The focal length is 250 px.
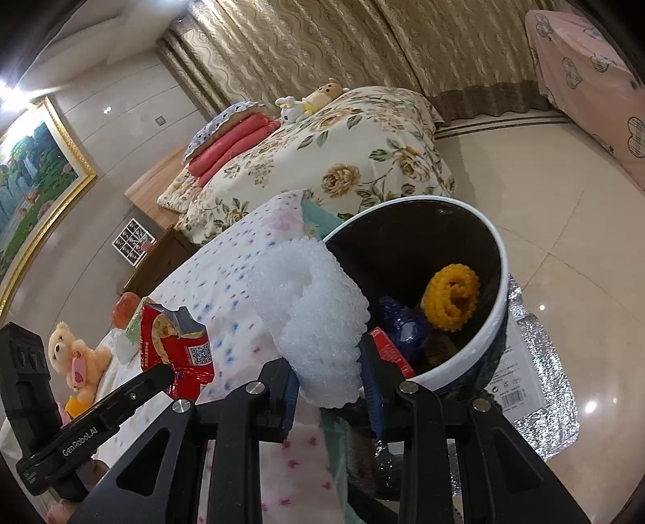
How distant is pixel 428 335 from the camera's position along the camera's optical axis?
0.244 meters

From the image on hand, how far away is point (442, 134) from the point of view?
1.336m

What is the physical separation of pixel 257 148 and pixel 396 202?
1067mm

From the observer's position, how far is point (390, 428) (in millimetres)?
62

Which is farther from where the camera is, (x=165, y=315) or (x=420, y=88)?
(x=420, y=88)

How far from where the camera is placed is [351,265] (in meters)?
0.294

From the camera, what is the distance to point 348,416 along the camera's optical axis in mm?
172

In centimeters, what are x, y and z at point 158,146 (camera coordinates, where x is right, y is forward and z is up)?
(-143.3, 152.1, 110.7)

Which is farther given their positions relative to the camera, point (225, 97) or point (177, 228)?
point (225, 97)

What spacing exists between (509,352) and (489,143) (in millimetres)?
1320

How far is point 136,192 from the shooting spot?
4.287ft

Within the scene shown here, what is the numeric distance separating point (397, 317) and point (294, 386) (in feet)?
0.676

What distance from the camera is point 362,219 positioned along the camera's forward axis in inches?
10.83

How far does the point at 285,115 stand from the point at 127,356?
49.87 inches

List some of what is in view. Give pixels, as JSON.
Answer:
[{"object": "shiny tiled floor", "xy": [544, 202]}, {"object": "gold-framed painting", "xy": [36, 169]}]

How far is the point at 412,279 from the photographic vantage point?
12.13 inches

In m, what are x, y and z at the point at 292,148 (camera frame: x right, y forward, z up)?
(-0.137, 0.856, 0.490)

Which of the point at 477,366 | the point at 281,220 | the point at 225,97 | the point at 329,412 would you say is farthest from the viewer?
the point at 225,97
